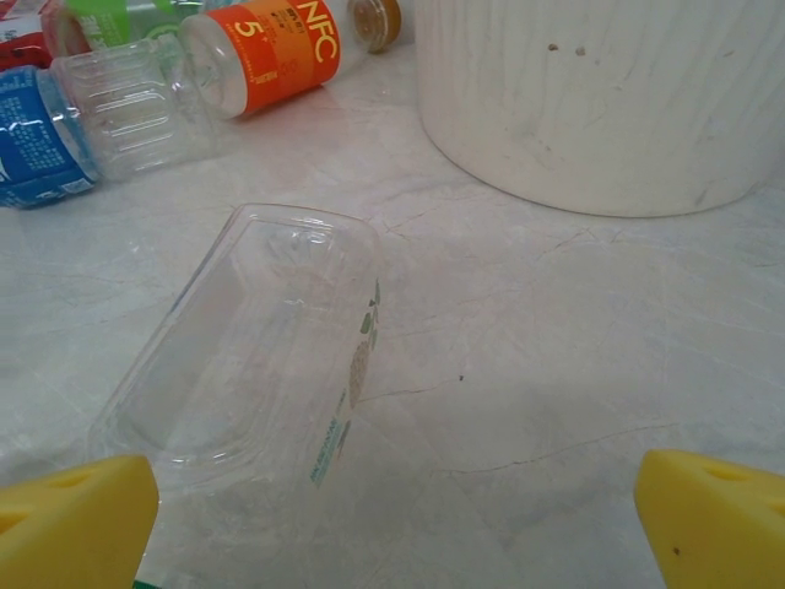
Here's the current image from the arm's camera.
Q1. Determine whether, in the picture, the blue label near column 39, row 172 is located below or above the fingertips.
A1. Above.

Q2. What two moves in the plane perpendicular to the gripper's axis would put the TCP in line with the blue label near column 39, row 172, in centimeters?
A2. 17.6 centimeters to the left and 2.2 centimeters up.

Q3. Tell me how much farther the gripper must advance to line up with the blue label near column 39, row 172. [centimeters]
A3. About 17.4 centimeters.

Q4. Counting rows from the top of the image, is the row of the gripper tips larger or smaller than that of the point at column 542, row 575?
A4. Smaller.

